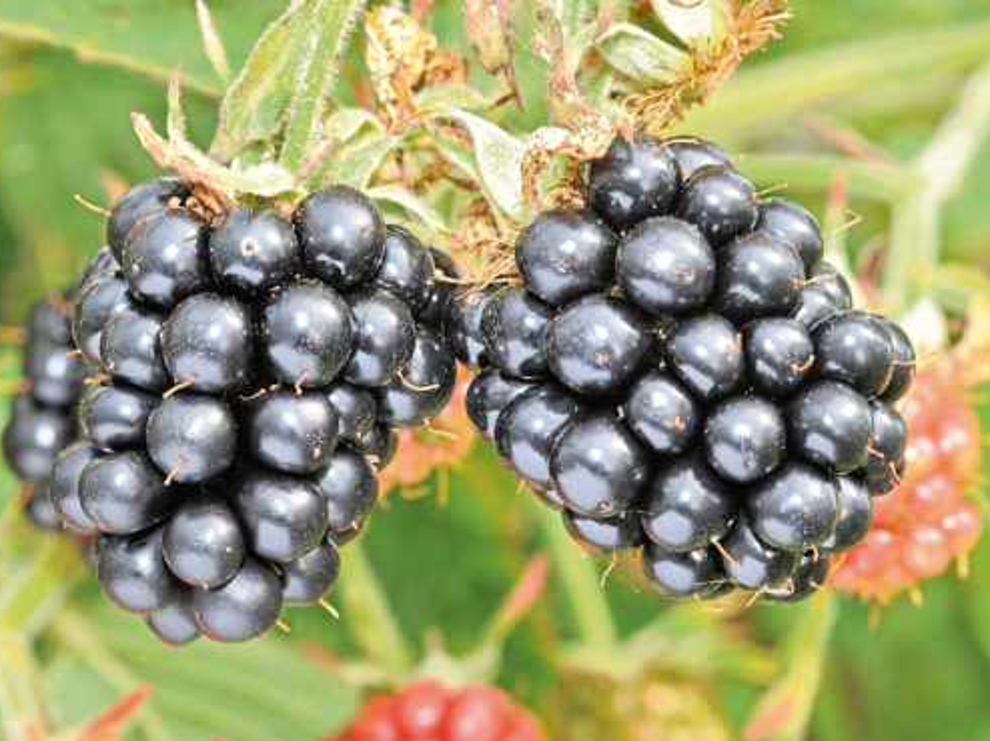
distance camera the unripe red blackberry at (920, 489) About 12.2 cm.
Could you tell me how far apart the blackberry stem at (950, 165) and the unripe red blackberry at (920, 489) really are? About 2.8 cm.
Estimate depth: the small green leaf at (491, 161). About 10.7 cm.
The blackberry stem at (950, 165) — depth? About 14.0 cm.
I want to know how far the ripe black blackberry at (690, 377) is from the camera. About 10.0 cm.
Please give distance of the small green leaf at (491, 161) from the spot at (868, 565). About 3.6 cm.
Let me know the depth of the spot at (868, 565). About 12.2 cm.
